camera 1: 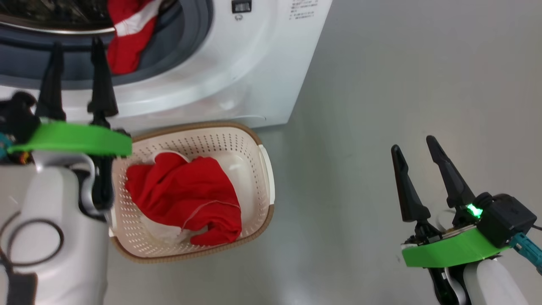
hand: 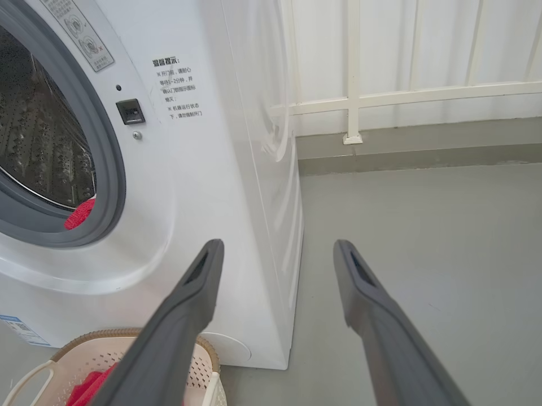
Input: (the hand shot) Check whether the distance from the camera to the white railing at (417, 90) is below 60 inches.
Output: Yes.
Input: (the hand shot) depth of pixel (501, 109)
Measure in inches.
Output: 45.0 inches.
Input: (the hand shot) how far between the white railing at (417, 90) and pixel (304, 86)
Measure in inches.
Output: 17.1 inches.
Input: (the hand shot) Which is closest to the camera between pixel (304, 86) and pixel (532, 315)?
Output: Pixel (532, 315).
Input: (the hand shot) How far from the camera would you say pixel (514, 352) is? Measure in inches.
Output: 18.1 inches.
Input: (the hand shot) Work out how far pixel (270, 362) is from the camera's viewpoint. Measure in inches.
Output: 18.0 inches.
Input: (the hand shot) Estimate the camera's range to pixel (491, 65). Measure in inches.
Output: 40.6 inches.
